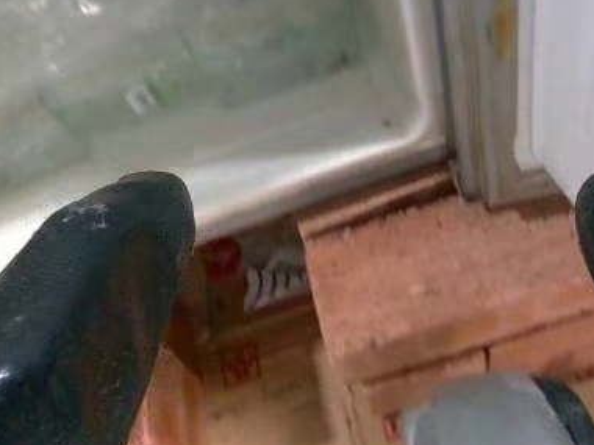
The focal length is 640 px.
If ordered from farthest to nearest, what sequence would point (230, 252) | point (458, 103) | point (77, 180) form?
point (230, 252), point (77, 180), point (458, 103)

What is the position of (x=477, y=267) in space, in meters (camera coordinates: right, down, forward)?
(0.113, 0.028, 0.395)

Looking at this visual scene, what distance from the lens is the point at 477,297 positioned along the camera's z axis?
0.39 meters

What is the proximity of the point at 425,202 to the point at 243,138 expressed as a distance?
132mm

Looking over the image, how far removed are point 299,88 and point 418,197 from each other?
11.4 centimetres

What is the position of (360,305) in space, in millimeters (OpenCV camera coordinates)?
(40, 52, 406)

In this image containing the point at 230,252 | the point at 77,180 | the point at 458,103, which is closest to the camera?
the point at 458,103

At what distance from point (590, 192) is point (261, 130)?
0.35 metres

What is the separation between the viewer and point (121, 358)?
75mm

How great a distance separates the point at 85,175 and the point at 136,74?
0.262 ft

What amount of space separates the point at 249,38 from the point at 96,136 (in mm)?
133

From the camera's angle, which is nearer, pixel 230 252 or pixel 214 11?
pixel 214 11

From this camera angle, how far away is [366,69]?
16.99 inches

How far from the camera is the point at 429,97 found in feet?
1.27

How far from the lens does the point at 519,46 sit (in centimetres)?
29.2

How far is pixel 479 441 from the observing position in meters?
0.23

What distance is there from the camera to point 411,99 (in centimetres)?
39.7

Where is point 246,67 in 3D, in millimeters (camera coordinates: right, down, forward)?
(-37, -113, 462)

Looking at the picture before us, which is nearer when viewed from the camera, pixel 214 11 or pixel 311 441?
pixel 214 11

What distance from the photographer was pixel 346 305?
40.9cm

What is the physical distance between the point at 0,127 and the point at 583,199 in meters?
0.45

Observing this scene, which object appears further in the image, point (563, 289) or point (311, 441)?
point (311, 441)

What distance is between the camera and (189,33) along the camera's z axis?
433 mm
